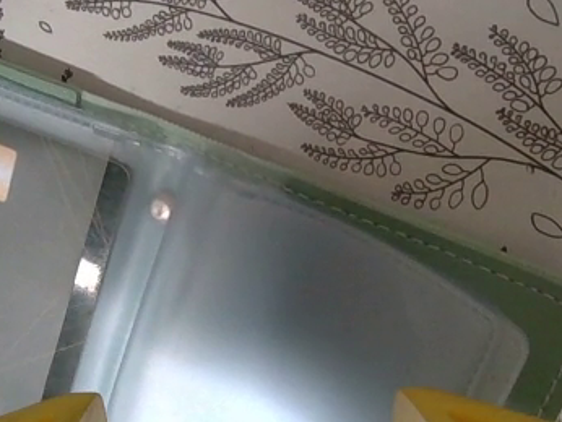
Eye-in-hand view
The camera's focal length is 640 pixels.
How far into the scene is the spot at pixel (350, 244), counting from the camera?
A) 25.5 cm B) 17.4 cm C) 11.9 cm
C) 11.9 cm
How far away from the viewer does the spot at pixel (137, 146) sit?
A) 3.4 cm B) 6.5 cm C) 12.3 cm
C) 12.3 cm
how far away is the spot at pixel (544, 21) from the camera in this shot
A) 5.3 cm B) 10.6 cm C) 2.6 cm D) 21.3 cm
B) 10.6 cm
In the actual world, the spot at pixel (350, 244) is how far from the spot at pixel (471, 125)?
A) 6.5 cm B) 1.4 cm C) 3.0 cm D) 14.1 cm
C) 3.0 cm
